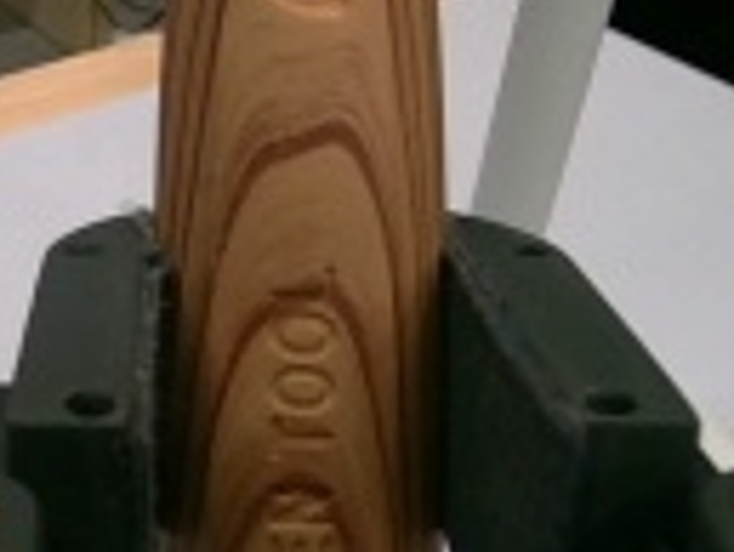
For this image, determine the depth of the spot at (577, 537). Report lengths in mm. Digits only.
80
For this image, determine the depth of the spot at (355, 515). Report lengths in mm. Digits only.
96
For this image, determine the depth of the spot at (509, 515). Report lengths in mm. Digits only.
88
